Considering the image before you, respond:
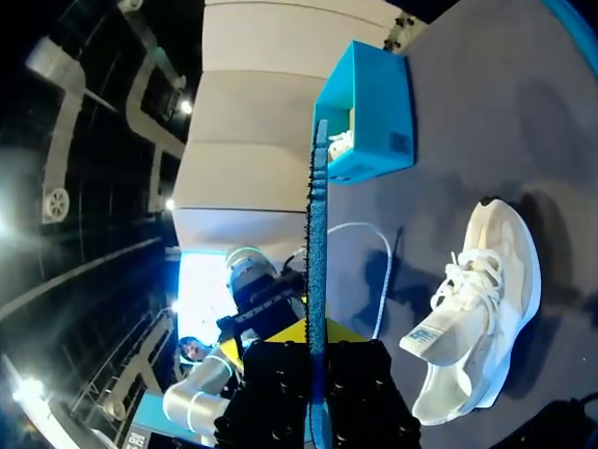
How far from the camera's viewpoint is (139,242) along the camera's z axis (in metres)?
4.14

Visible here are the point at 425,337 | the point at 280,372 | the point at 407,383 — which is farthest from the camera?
the point at 407,383

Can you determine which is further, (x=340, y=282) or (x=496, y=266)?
(x=340, y=282)

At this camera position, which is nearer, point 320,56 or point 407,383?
point 407,383

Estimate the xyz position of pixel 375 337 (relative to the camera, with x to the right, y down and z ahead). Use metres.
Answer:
(0.196, 0.294, 0.492)

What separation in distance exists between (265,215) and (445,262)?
1664 millimetres

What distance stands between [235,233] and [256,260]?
164.0cm

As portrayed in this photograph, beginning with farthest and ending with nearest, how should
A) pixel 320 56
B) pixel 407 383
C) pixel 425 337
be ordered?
1. pixel 320 56
2. pixel 407 383
3. pixel 425 337

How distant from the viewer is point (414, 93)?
1.206 feet

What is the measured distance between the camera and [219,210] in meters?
1.77

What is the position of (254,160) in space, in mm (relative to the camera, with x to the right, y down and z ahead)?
(-408, -585, 1918)

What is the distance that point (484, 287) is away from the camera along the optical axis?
0.15 m

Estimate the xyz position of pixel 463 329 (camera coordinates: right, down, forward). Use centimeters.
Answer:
(14.0, 8.9, 13.1)

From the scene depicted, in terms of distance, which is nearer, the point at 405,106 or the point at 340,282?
the point at 405,106

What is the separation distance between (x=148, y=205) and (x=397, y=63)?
18.411ft

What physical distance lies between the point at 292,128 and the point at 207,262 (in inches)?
58.46

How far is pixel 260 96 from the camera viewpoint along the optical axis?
1.91 metres

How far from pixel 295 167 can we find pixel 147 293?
16.424ft

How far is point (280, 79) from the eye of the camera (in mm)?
1916

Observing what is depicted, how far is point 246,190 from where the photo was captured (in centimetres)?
183.7

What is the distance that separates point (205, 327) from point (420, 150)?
199.8 cm

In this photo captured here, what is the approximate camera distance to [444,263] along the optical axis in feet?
0.98

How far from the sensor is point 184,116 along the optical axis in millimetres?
4608
